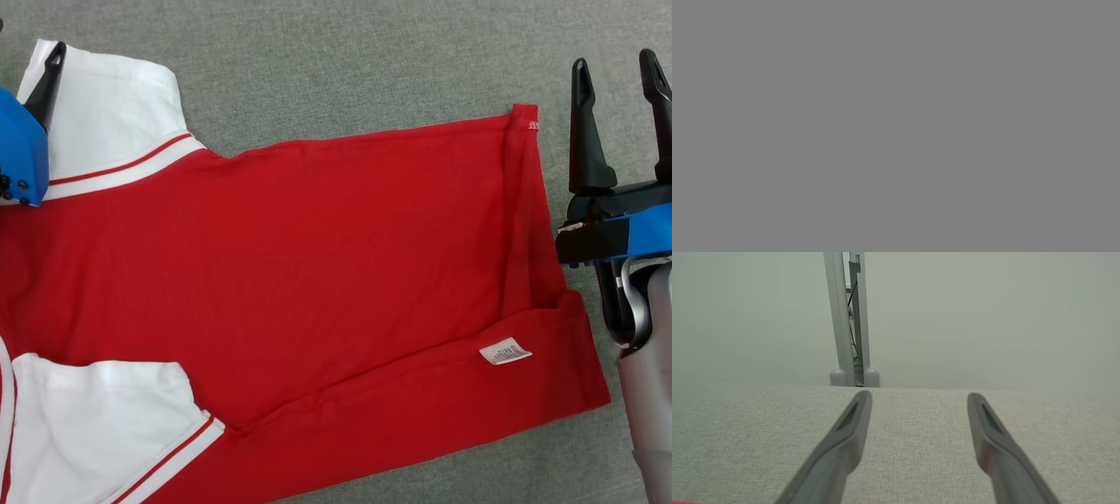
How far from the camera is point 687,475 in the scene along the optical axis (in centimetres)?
18.1

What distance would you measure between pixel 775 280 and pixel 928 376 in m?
0.398

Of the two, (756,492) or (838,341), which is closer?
(756,492)

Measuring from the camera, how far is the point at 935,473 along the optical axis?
7.05 inches

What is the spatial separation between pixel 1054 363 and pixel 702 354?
0.888 meters

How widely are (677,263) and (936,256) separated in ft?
1.777

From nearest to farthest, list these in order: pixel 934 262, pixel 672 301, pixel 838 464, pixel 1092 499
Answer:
pixel 838 464 < pixel 1092 499 < pixel 934 262 < pixel 672 301

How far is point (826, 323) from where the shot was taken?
59.5 centimetres

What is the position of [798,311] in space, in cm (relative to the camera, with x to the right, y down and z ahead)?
(-21.5, -14.7, 58.8)

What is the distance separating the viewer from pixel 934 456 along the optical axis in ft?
0.645

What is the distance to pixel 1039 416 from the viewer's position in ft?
0.833

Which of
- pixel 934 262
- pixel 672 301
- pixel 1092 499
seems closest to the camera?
pixel 1092 499

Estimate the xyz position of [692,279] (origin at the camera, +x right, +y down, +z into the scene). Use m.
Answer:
(-0.436, -0.211, 0.580)

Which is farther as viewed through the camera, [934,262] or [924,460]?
[934,262]

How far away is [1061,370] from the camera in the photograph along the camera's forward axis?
0.586 meters

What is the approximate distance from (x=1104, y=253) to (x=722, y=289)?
80.8 centimetres

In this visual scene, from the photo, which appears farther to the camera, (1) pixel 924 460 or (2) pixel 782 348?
(2) pixel 782 348

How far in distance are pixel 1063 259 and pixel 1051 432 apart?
0.437 m

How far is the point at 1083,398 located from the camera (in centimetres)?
30.0

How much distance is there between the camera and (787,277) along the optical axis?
22.00 inches

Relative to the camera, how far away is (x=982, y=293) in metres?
0.533

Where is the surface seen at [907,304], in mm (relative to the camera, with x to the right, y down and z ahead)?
(26, -165, 564)

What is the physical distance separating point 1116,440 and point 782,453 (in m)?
0.318
